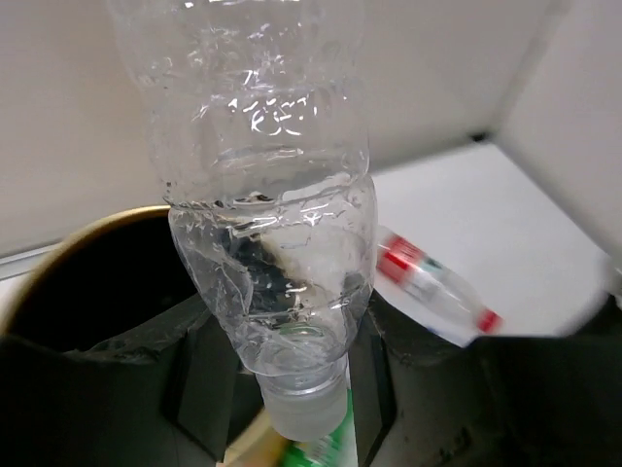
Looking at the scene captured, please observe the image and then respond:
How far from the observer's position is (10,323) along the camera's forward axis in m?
0.271

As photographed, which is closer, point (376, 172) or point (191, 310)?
point (191, 310)

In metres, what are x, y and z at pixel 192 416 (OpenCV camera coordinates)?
(-0.027, 0.041, 0.086)

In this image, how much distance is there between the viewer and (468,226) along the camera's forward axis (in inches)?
27.08

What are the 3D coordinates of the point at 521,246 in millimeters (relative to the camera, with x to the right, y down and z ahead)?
(371, 17, 668)

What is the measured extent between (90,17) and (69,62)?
2.29 inches

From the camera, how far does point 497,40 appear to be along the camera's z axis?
2.108 ft

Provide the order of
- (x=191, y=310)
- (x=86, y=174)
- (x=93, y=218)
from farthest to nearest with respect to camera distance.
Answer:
(x=93, y=218) > (x=86, y=174) > (x=191, y=310)

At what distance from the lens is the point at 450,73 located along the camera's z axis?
66.4 cm

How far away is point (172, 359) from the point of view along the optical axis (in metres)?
0.073

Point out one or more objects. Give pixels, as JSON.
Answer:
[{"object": "crumpled clear plastic bottle", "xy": [267, 195]}]

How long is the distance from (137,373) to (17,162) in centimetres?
56.1

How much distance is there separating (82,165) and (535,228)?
753 millimetres

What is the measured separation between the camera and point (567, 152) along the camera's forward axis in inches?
27.86

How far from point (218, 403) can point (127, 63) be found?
0.447 meters

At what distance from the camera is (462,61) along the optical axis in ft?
2.135

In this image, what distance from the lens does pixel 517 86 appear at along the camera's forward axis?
0.759m
